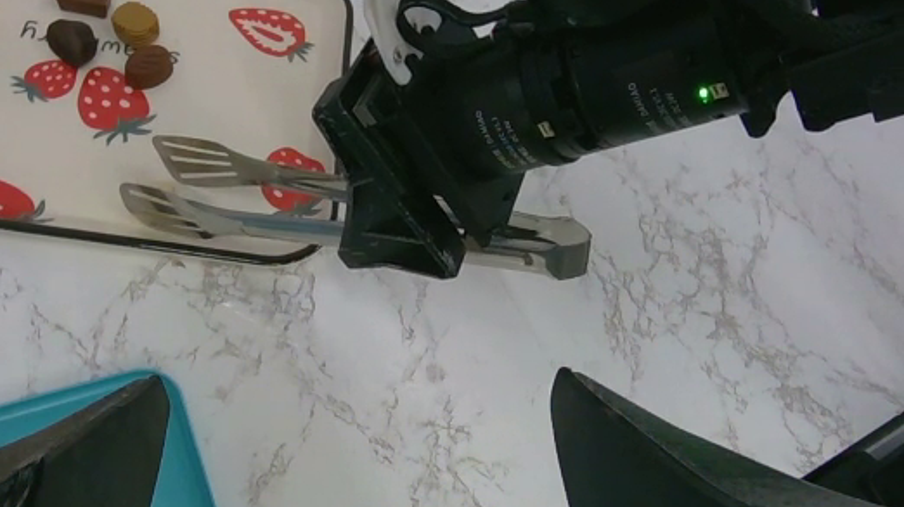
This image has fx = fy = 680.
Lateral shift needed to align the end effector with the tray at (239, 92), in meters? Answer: 0.086 m left
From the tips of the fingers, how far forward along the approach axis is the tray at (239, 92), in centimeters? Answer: 34.8 cm
